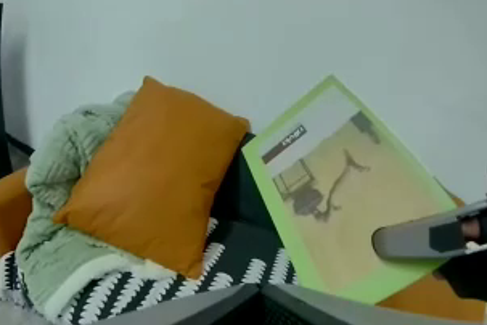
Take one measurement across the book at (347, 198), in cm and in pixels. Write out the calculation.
Physical span ≈ 15.6 cm
Edges: (289, 253), (405, 146)
Span in the image = sqrt((405 - 289)^2 + (253 - 146)^2) = 158 px
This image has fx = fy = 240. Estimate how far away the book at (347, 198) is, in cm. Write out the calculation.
Distance from the camera = focal length * physical span / span in the image = 240 * 15.6 / 158 = 23.7 cm
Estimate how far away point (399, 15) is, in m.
0.587
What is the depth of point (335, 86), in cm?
28.6
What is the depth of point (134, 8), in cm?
78.3
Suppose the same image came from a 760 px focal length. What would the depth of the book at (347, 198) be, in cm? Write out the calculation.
Distance from the camera = focal length * physical span / span in the image = 760 * 15.6 / 158 = 75.0 cm
